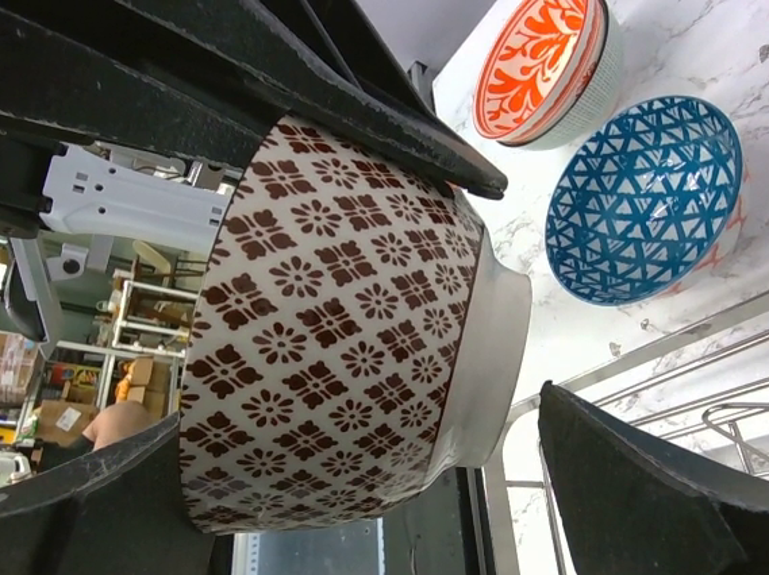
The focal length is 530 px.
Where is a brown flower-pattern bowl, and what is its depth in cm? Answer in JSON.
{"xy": [360, 334], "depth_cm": 9.7}
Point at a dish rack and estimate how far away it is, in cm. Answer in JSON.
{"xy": [729, 405], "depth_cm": 27.7}
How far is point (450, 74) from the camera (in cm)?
60.7
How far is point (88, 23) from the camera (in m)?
0.10
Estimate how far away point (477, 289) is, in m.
0.11
